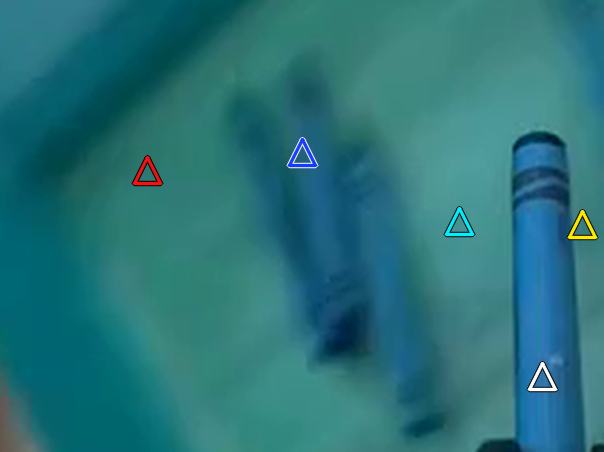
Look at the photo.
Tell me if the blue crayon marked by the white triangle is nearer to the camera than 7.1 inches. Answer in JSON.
{"answer": true}
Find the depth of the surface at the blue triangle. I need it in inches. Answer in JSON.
{"answer_in": 11.4}
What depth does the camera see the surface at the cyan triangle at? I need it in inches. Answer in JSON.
{"answer_in": 10.4}
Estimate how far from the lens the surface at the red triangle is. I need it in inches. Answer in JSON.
{"answer_in": 12.6}
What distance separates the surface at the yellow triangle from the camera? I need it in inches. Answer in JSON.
{"answer_in": 9.7}
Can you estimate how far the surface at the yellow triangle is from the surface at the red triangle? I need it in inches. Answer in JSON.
{"answer_in": 5.8}
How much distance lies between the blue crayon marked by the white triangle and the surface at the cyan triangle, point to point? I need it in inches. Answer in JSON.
{"answer_in": 6.4}
